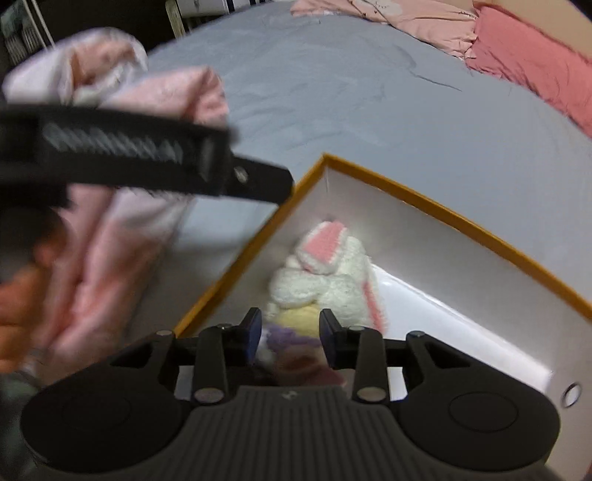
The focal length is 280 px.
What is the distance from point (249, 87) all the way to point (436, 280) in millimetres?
443

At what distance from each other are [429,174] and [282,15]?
82.6 cm

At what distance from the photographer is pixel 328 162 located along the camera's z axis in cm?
18.3

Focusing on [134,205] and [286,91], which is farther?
[286,91]

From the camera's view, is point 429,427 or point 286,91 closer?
point 429,427

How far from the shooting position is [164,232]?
0.950 ft

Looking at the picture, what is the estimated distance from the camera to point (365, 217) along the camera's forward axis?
201 millimetres

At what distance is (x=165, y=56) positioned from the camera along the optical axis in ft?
2.032

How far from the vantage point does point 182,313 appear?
258 millimetres

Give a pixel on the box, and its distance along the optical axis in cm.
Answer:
(444, 218), 15.4 cm

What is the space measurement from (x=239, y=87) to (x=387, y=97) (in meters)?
0.266

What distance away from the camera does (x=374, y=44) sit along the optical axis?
0.516 metres

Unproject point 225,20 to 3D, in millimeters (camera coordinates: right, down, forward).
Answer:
(-248, -844, 737)

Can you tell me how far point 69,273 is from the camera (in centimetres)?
22.5

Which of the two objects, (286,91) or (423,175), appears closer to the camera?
(423,175)

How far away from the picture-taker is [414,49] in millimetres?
501

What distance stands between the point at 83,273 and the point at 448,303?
376 millimetres

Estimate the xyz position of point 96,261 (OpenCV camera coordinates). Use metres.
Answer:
(-0.208, 0.012, 0.239)
